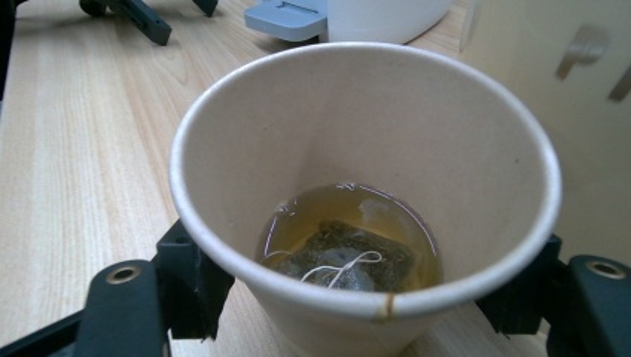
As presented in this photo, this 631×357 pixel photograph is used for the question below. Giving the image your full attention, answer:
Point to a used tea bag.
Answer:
[343, 262]

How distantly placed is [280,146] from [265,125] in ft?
0.041

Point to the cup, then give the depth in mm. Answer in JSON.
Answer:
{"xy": [365, 185], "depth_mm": 132}

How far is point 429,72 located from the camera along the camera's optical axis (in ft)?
0.285

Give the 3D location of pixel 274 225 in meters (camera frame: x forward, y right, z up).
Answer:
(0.121, -0.015, -0.018)

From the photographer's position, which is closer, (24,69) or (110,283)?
(110,283)

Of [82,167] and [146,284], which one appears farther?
[82,167]

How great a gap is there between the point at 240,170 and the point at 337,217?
0.047m

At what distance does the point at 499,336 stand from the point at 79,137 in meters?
0.257

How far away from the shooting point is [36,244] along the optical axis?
15.5cm

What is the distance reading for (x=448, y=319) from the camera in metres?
0.119

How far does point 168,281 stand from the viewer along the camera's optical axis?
0.070m

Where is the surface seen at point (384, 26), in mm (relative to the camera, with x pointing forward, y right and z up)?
(261, 57, 124)

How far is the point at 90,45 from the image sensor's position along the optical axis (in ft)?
1.018

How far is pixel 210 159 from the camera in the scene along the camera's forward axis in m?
0.079

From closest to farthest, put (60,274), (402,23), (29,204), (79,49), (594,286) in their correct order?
(594,286), (60,274), (29,204), (402,23), (79,49)

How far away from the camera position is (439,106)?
0.089 m

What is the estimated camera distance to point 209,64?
0.892 ft

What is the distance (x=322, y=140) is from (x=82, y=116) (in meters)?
0.204
